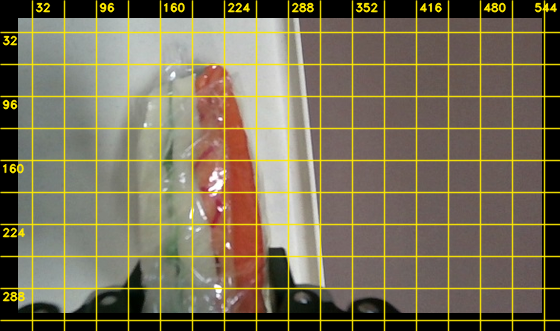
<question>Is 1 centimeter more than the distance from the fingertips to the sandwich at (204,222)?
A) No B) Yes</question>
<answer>A</answer>
